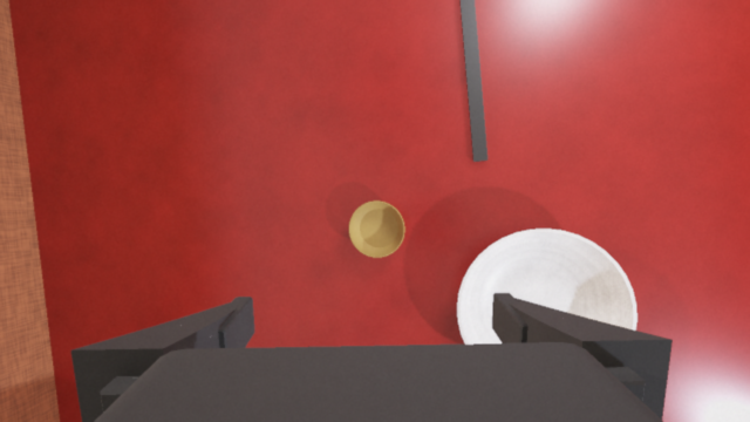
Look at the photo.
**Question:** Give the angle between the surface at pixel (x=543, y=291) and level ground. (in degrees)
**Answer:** 0

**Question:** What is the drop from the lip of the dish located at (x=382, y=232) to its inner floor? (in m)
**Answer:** 0.016

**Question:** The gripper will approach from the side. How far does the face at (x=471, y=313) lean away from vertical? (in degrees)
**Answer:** 45

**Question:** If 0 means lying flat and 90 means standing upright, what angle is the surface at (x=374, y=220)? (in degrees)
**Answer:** 0

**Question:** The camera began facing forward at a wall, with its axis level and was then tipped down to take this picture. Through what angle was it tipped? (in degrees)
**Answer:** 80

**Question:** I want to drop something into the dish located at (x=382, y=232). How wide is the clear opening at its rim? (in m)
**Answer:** 0.064

